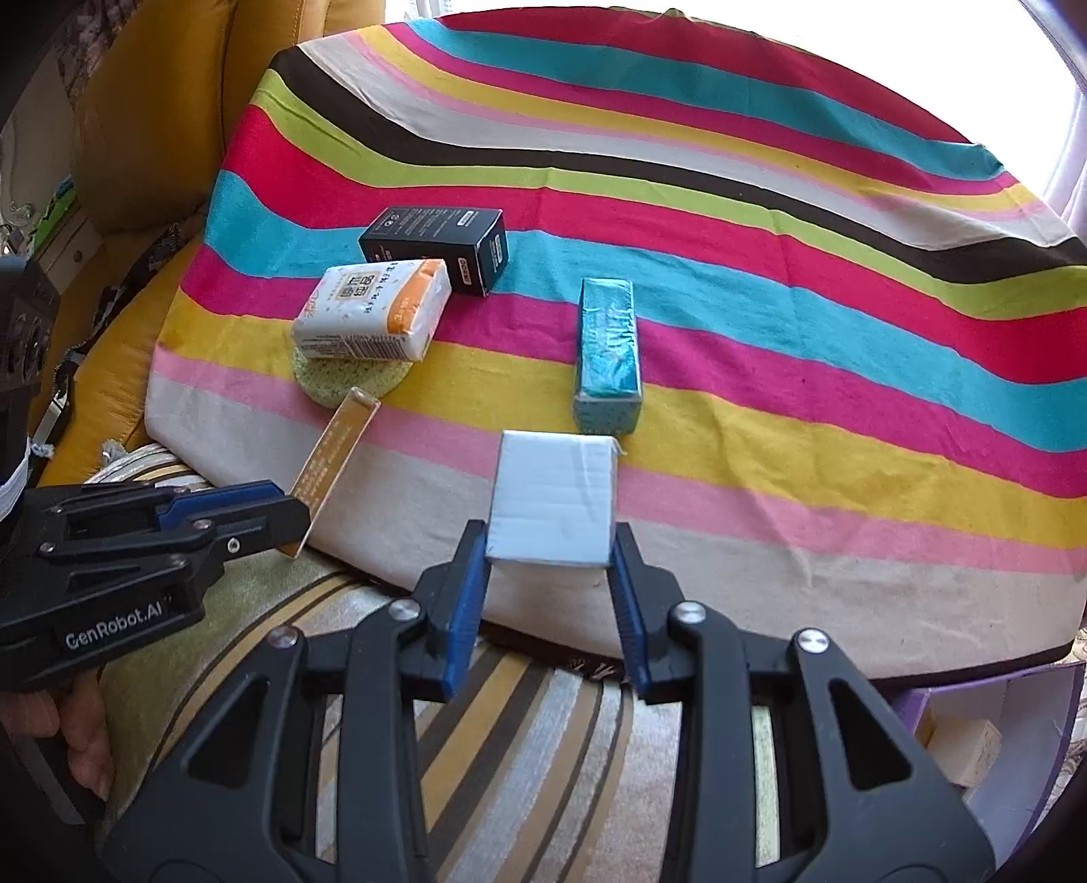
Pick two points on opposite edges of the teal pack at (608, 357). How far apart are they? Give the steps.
Physical size ≈ 2.5 cm
Opposite edges: (578, 356), (639, 359)
Size in pixels = √((639 − 578)² + (359 − 356)²) = 61 px
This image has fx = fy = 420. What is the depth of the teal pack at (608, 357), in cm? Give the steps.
Depth = focal length × physical size ÷ size in pixels = 420 × 2.5 ÷ 61 = 17.2 cm
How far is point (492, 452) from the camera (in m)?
0.186
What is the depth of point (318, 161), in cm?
29.3
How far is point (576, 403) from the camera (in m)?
0.166
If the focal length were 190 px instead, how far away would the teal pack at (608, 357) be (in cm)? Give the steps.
Depth = focal length × physical size ÷ size in pixels = 190 × 2.5 ÷ 61 = 7.8 cm
